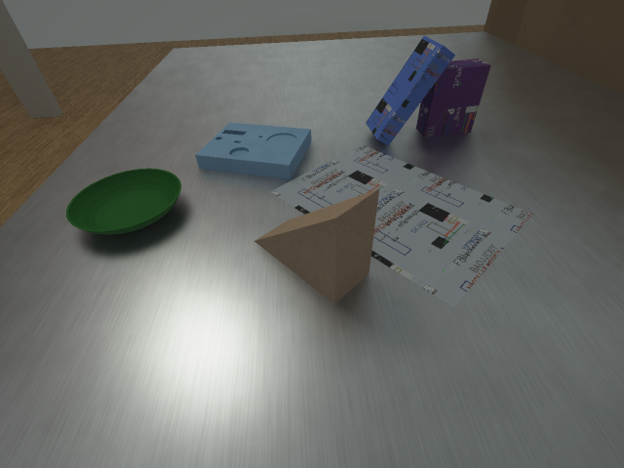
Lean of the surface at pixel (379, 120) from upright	32°
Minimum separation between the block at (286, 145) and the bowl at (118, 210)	0.06 m
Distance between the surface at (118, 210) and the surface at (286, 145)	0.27 m
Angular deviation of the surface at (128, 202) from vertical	88°
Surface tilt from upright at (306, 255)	0°
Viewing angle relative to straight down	48°
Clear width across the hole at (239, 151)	0.03 m
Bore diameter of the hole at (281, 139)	0.05 m
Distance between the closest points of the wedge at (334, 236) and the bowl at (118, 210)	0.12 m
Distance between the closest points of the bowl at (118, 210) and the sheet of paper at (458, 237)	0.12 m
